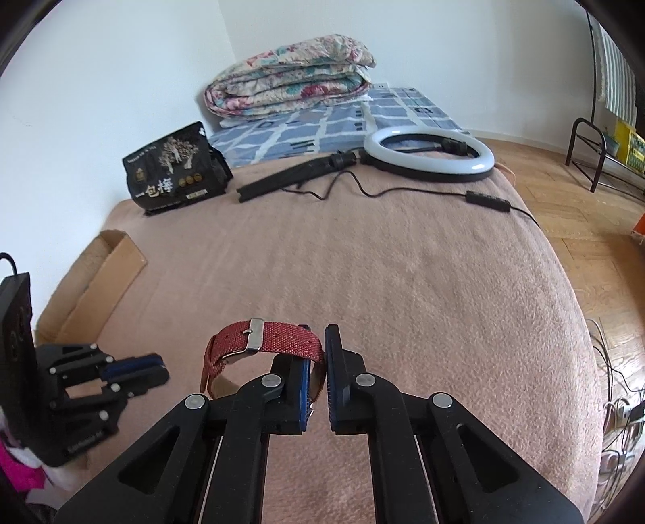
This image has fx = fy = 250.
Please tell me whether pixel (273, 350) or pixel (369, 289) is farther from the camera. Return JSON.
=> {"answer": "pixel (369, 289)"}
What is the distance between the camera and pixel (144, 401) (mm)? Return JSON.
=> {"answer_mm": 180}
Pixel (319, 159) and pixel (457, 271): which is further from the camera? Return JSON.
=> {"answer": "pixel (319, 159)"}
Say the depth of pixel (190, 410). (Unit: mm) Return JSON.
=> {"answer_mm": 61}
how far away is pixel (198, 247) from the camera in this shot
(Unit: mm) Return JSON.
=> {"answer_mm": 330}
